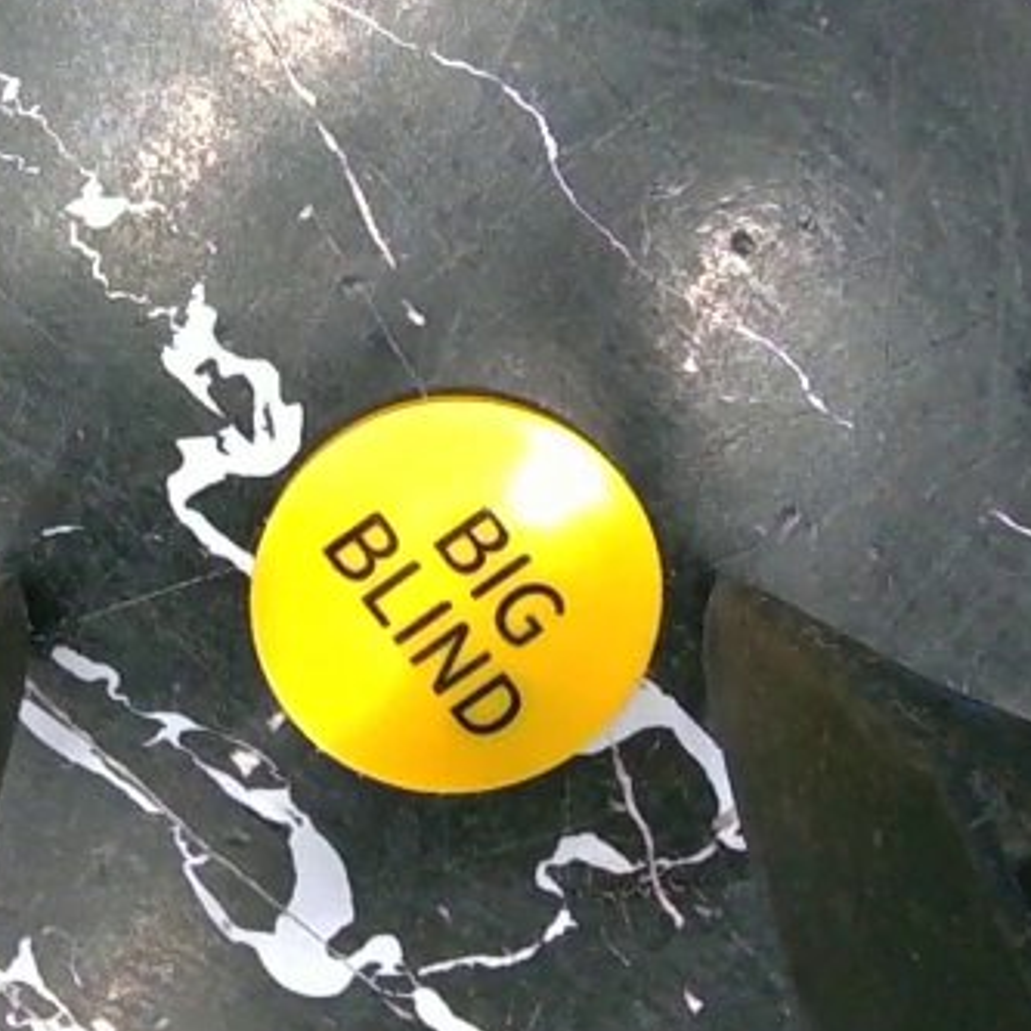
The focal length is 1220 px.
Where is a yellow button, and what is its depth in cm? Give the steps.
Pixel: (459, 577)
Endpoints: (252, 594), (661, 594)
Apparent size = 661 - 252 = 409 px
Physical size ≈ 5.0 cm
Depth = focal length × physical size / apparent size = 1220 × 5.0 / 409 = 14.9 cm
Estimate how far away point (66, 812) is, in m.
0.158
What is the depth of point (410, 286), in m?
0.144
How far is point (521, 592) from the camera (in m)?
0.147
